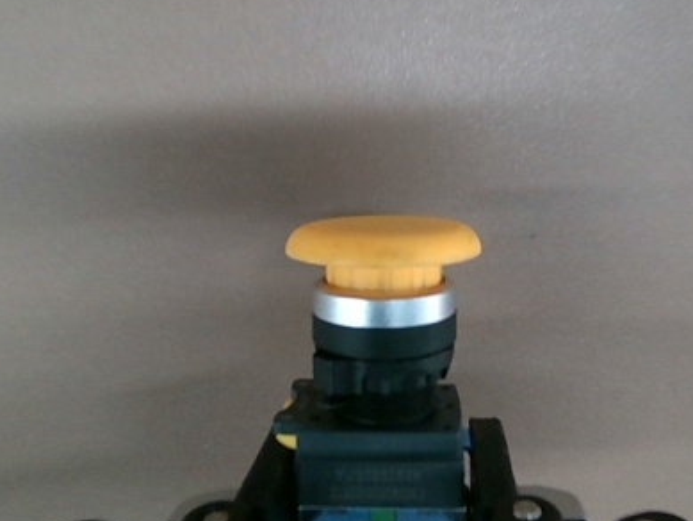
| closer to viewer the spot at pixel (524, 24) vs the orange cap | The orange cap |
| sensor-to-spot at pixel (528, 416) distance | 20cm |
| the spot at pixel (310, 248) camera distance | 14cm |
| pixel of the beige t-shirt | Not in the image |
